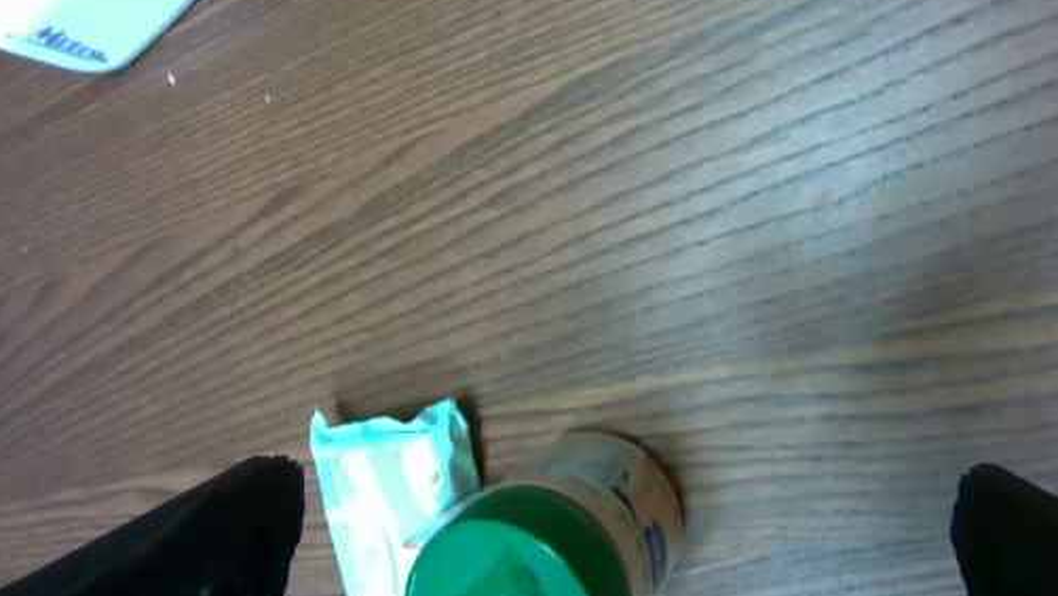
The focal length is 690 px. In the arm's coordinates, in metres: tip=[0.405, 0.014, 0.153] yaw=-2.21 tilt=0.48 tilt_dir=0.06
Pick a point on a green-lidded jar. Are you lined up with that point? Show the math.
Green-lidded jar: at (558, 550)
Going straight down, the gripper lands at: (773, 314)
Error right in the picture ≈ -0.047 m
Error up in the picture ≈ -0.055 m
Picture right, in the arm's axes = (cos(yaw), sin(yaw)) = (cos(-2.21), sin(-2.21)) = (-0.597, -0.803)
Picture up, in the arm's axes = (-sin(yaw), cos(yaw)) = (0.803, -0.597)
Move = error right · picture right + error up · picture up = -0.047 · (-0.597, -0.803) + (-0.055) · (0.803, -0.597) = (-0.016, 0.071) m
Target = tip + move = (0.405, 0.014) + (-0.016, 0.071) = (0.389, 0.085) m
Distance to move = √((-0.016)² + 0.071²) = 0.073 m
Lined up (within 0.02 m)? 0.073 ≥ 0.02, so no
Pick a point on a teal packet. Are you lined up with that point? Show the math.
Teal packet: at (398, 476)
Going straight down, the gripper lands at: (773, 314)
Error right in the picture ≈ -0.144 m
Error up in the picture ≈ -0.070 m
Picture right, in the arm's axes = (cos(yaw), sin(yaw)) = (cos(-2.21), sin(-2.21)) = (-0.597, -0.803)
Picture up, in the arm's axes = (-sin(yaw), cos(yaw)) = (0.803, -0.597)
Move = error right · picture right + error up · picture up = -0.144 · (-0.597, -0.803) + (-0.070) · (0.803, -0.597) = (0.030, 0.157) m
Target = tip + move = (0.405, 0.014) + (0.030, 0.157) = (0.435, 0.171) m
Distance to move = √(0.030² + 0.157²) = 0.160 m
Lined up (within 0.02 m)? 0.160 ≥ 0.02, so no
